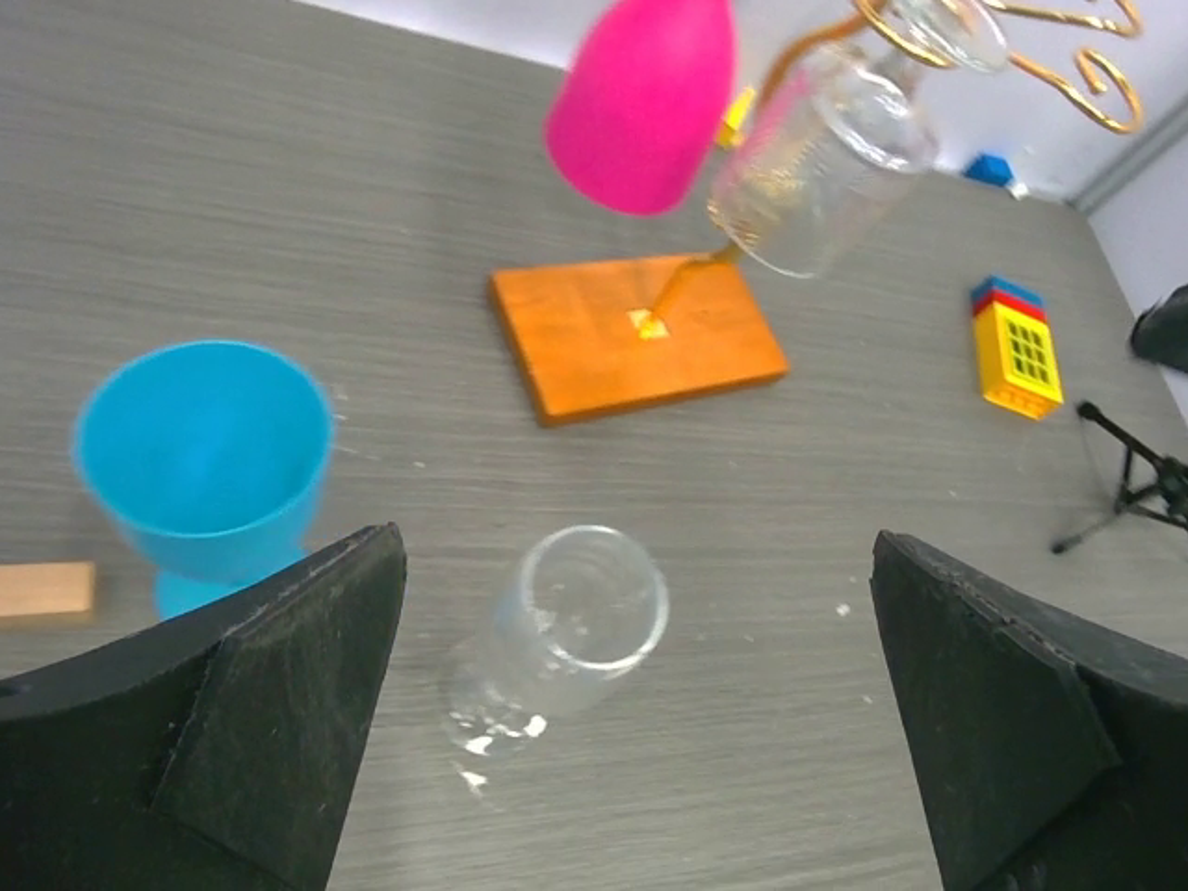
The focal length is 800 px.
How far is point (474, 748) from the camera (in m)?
0.433
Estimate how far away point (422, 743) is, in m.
0.424
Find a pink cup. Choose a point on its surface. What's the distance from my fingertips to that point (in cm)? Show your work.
Where the fingertips would meet: at (632, 546), depth ≈ 14.9 cm
Pink cup: at (646, 88), depth ≈ 35.5 cm
Ahead = object depth - fingertip depth = 35.5 - 14.9 = 20.6 cm
Right of the fingertips ≈ 0.2 cm
Down from the fingertips ≈ -17.8 cm
Straight-line distance = √(ahead² + right² + down²) = √(20.6² + 0.2² + (-17.8)²) = 27.2 cm
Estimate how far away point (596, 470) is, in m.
0.544
